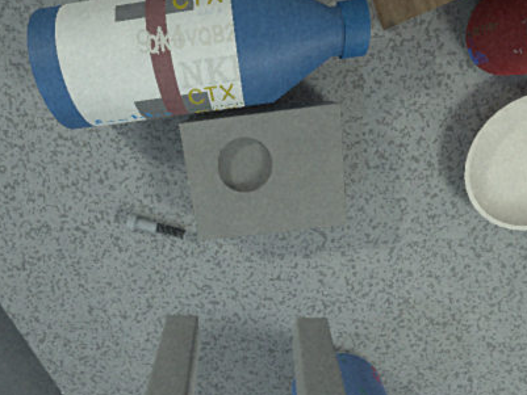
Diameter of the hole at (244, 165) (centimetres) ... 3.4 centimetres
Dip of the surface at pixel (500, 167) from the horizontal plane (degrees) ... 0°
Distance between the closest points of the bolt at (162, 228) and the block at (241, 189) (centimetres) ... 1.4 centimetres
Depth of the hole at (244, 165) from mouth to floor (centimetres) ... 0.7 centimetres
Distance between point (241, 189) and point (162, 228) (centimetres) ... 7.2 centimetres
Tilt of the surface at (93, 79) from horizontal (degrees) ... 16°
